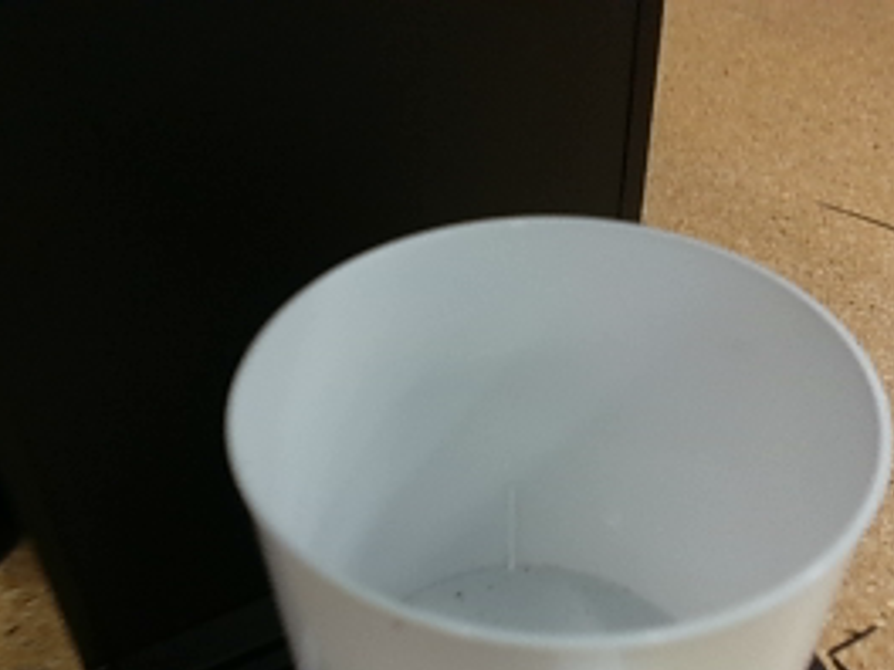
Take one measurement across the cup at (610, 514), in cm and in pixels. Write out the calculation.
Real size ≈ 6.2 cm
Opposite edges: (252, 514), (871, 514)
Size in the image = 871 - 252 = 619 px
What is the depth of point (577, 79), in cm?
16.2
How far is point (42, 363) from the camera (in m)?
0.149
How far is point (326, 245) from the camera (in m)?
0.158
